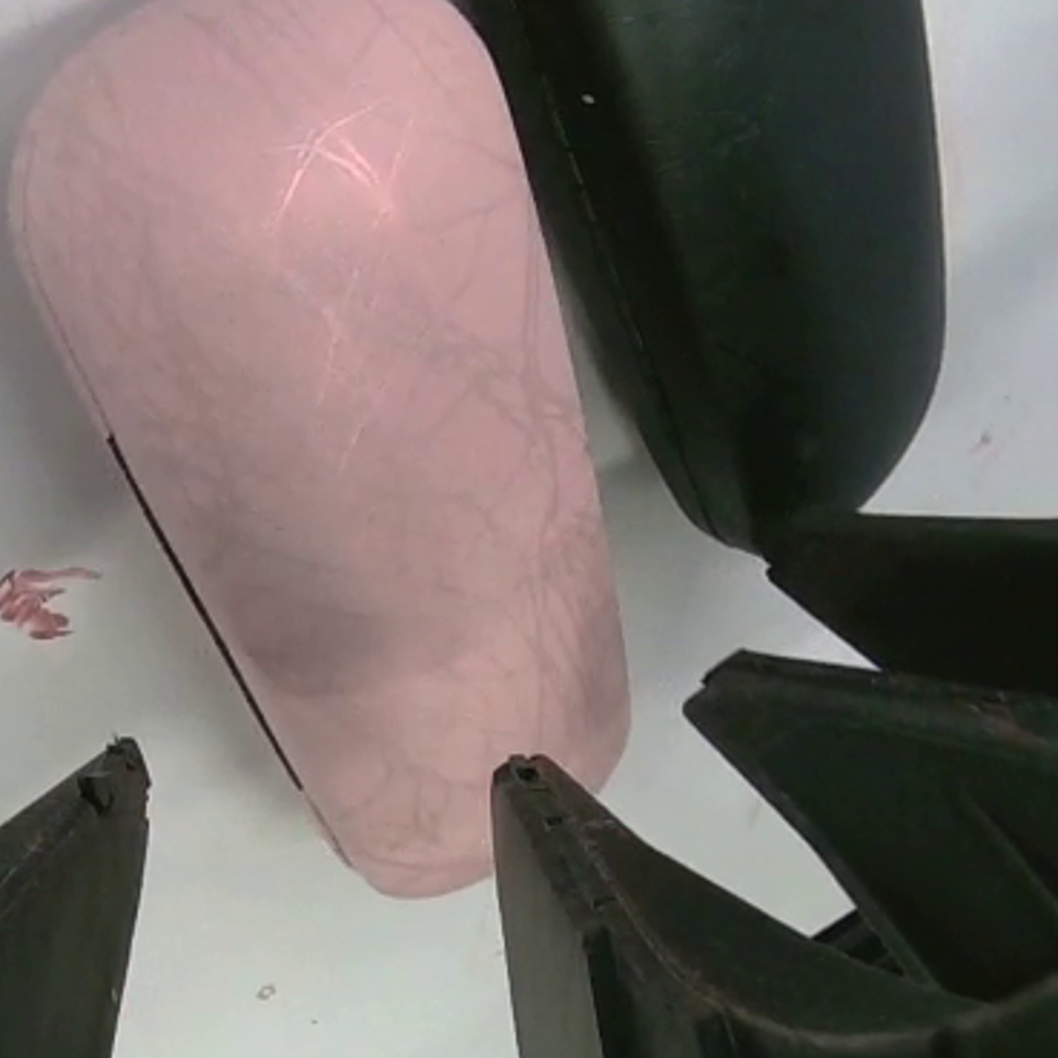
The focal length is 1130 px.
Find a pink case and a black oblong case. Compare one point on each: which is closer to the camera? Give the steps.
Pink case: at (273, 219), depth ≈ 12.7 cm
Black oblong case: at (721, 98), depth ≈ 15.1 cm
Compare the depths: 12.7 < 15.1
Closer: pink case
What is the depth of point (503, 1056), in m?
0.320
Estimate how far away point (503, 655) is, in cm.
16.9
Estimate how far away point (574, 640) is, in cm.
17.7
